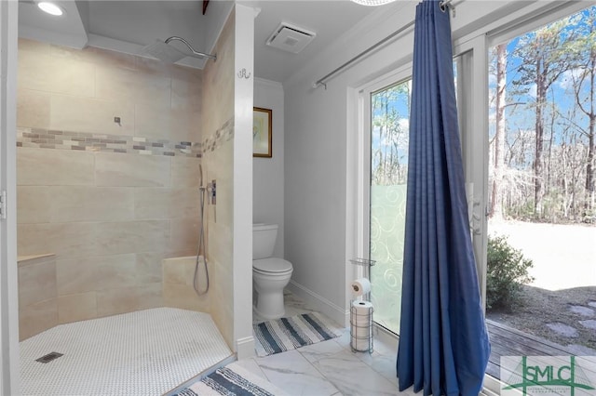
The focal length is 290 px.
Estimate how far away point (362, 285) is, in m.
2.117
